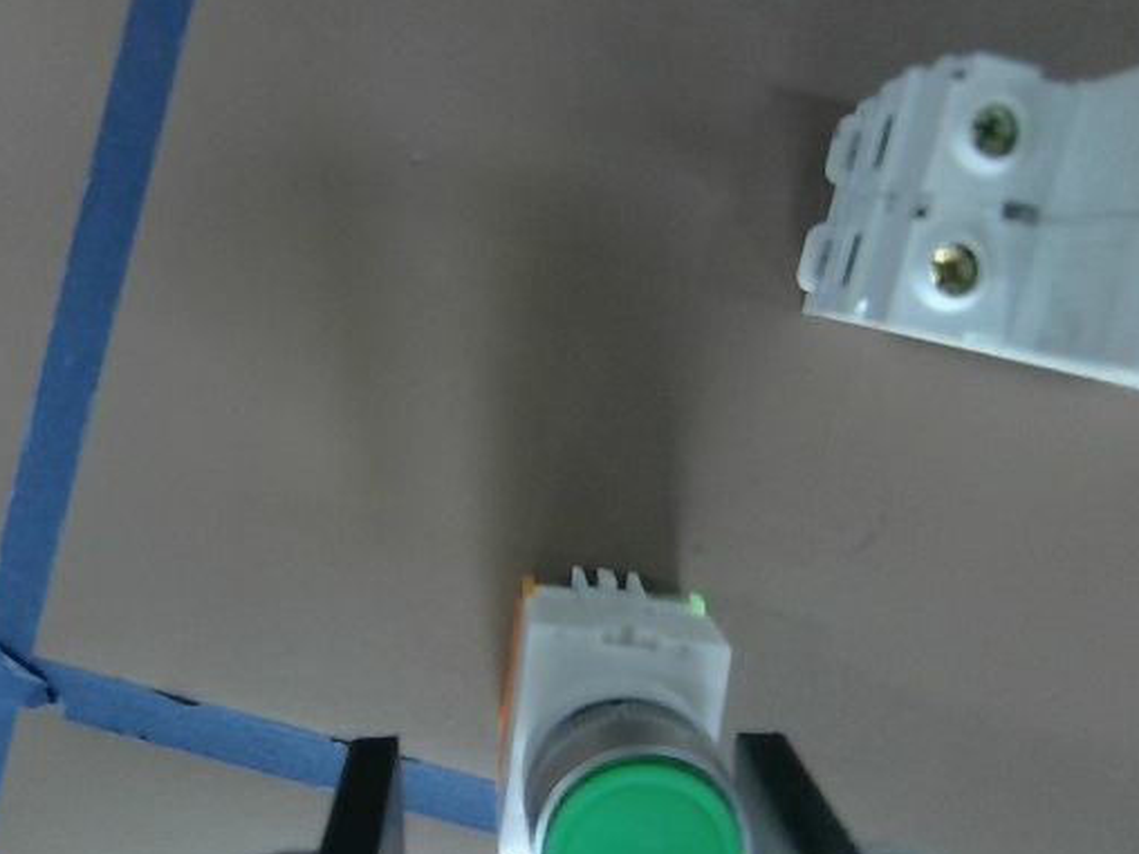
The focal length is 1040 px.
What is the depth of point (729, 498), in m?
0.180
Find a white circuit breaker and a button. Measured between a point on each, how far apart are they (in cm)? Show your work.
White circuit breaker: pixel (1016, 243), depth ≈ 13.1 cm
Button: pixel (624, 776), depth ≈ 12.2 cm
Difference across the image ≈ 8.2 cm
Depth difference = 13.1 - 12.2 = 0.9 cm
Distance = √(difference across the image² + depth difference²) = √(8.2² + 0.9²) = 8.2 cm
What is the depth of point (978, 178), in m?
0.131
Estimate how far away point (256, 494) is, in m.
0.178
